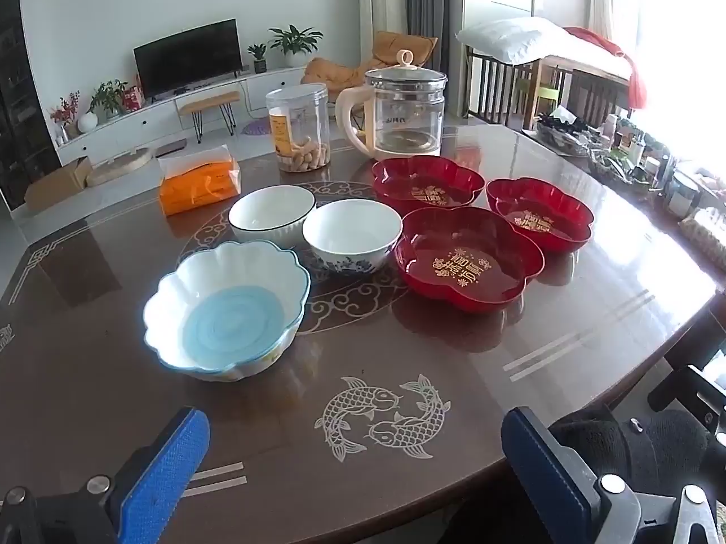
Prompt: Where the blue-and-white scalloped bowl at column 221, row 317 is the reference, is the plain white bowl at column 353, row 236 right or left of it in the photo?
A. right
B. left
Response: A. right

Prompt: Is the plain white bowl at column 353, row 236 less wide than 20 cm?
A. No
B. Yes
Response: B. Yes

